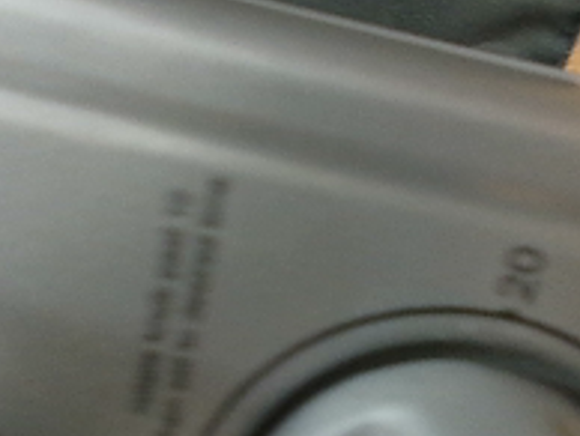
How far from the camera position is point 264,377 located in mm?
70

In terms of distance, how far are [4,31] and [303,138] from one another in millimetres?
22

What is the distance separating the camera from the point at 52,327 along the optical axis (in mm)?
68

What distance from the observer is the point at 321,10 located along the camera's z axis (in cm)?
33.7

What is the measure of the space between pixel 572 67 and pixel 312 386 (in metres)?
0.28

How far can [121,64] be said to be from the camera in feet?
0.21

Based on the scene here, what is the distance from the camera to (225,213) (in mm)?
67

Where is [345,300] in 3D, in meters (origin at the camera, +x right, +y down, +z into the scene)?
(0.004, 0.006, 0.069)

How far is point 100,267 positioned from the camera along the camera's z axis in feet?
0.22

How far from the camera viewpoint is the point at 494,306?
6.9 cm

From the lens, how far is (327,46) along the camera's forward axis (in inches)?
2.62

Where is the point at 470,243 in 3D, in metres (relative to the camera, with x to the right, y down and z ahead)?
(0.013, 0.002, 0.068)

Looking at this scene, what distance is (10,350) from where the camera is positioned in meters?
0.07

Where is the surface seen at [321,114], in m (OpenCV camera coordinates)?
(0.002, -0.007, 0.066)

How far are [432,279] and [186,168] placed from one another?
0.066 ft

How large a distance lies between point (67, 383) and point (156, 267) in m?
0.01

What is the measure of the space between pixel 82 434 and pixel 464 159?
0.04 m
